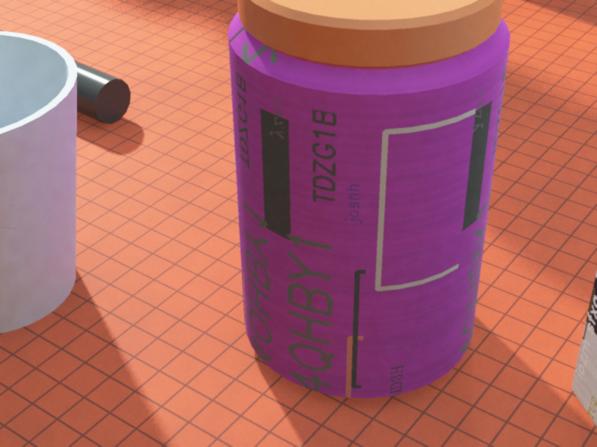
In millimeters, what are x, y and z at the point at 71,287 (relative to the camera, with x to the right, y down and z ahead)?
(-94, 26, 397)

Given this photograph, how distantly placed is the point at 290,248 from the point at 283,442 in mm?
70

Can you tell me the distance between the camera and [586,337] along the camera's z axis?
331 mm

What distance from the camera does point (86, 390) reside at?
13.82 inches

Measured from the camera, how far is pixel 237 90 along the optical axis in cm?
29.9

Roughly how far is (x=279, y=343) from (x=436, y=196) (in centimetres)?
8.4

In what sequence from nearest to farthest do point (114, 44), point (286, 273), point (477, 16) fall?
point (477, 16) → point (286, 273) → point (114, 44)

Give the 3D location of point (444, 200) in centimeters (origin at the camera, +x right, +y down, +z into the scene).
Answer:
(4.5, -0.7, 29.7)

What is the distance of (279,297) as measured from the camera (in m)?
0.326

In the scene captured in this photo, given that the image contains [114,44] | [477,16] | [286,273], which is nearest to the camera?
[477,16]

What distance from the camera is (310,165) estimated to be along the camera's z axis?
28.7cm

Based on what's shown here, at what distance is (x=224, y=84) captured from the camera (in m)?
0.547

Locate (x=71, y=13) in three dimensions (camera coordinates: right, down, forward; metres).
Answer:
(-0.149, -0.138, 0.631)

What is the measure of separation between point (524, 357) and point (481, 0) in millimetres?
149

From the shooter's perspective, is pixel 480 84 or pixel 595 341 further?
pixel 595 341

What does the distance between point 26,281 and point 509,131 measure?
26.2 cm

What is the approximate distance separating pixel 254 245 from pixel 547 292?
0.137m

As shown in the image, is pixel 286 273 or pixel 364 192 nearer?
pixel 364 192

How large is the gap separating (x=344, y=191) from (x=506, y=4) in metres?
0.392

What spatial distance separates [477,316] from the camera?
15.06 inches

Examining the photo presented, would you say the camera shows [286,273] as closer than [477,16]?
No

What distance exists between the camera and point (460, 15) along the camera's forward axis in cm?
26.7

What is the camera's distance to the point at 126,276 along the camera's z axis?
15.95 inches
